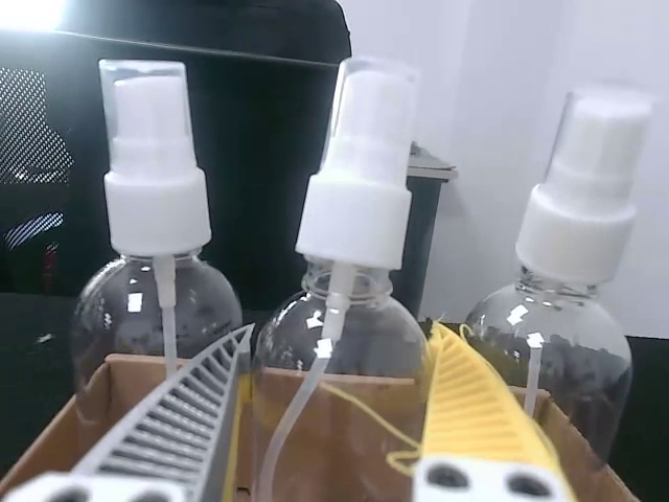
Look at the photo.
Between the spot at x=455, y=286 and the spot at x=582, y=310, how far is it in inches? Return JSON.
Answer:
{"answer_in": 51.8}
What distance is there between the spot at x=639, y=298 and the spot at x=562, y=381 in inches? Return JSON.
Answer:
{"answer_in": 35.9}
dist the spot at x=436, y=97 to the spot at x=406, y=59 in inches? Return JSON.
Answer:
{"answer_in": 5.3}
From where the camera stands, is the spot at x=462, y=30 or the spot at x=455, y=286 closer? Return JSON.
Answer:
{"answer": "spot at x=462, y=30"}
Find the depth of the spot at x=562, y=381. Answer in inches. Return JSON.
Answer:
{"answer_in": 5.0}
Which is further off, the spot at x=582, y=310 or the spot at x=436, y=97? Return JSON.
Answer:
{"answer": "spot at x=436, y=97"}
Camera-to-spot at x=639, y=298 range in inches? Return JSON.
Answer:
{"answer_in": 34.4}
